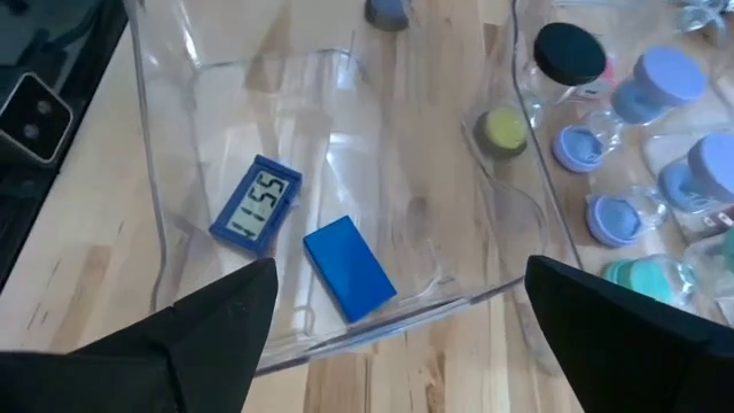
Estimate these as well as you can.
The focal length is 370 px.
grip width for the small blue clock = 4 cm
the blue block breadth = 4 cm
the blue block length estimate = 6 cm
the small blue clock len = 6 cm
